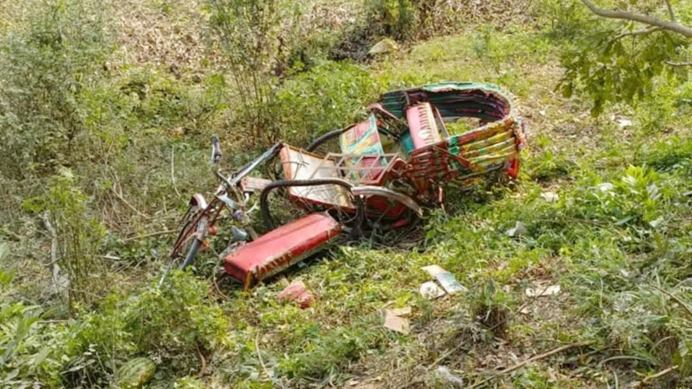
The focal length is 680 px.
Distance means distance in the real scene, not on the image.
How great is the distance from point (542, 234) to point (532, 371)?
71.4 inches

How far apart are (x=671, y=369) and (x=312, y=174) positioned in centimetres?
367

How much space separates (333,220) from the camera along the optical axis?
18.5ft

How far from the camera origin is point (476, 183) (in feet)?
19.4

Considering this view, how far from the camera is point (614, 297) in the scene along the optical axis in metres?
3.82

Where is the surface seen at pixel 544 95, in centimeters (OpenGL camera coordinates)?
(238, 118, -820)

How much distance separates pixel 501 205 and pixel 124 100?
14.0 feet

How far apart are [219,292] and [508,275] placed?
7.14ft

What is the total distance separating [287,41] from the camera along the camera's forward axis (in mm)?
9422

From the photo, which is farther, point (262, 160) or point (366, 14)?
point (366, 14)

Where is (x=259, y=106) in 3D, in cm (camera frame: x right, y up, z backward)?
(-94, 96, -746)

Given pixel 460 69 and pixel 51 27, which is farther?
pixel 460 69

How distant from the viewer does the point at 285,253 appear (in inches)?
209

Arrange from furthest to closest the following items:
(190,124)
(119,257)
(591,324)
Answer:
(190,124)
(119,257)
(591,324)

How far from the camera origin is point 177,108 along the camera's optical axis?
829 centimetres

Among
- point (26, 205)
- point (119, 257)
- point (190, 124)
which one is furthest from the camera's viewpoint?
point (190, 124)

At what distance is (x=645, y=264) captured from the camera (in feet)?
13.7

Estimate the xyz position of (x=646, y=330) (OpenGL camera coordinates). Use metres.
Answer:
(1.52, -0.69, -3.45)

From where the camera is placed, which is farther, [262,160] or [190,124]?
[190,124]

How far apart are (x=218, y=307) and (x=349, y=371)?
1268 millimetres

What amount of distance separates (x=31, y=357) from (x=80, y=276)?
4.20ft

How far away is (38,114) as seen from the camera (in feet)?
22.1

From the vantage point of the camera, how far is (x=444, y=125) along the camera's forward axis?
654 centimetres
